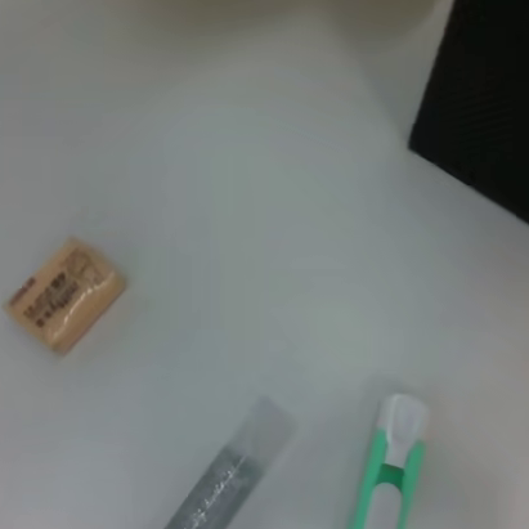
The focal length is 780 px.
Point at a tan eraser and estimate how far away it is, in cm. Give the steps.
Position in the image: (67, 295)
Endpoints: (31, 332), (102, 256)
Apparent size = √((102 - 31)² + (332 - 256)²) = 104 px
True size ≈ 3.2 cm
Distance from the camera = focal length · true size / apparent size = 780 · 3.2 / 104 = 24.0 cm
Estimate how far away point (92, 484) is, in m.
0.24
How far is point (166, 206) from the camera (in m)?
0.26
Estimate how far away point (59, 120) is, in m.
0.27
